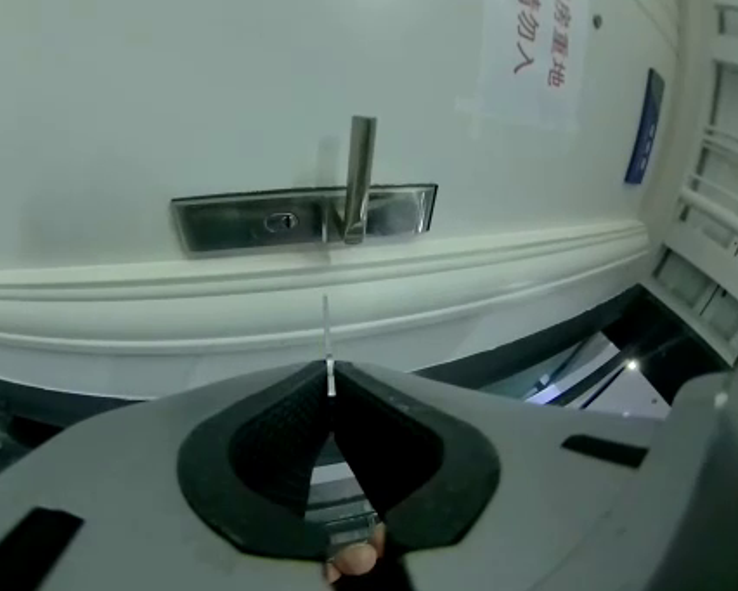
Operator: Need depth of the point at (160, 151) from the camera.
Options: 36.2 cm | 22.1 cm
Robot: 22.1 cm
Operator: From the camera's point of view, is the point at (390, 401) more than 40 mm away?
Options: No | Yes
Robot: Yes
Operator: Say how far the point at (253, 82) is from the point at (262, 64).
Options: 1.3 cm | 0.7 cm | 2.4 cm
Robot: 2.4 cm
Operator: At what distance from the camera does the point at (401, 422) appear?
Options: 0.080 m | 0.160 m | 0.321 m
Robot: 0.080 m
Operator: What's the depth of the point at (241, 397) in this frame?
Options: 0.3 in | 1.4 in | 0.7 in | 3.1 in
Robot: 3.1 in
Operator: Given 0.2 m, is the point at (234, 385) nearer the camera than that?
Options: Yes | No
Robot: Yes
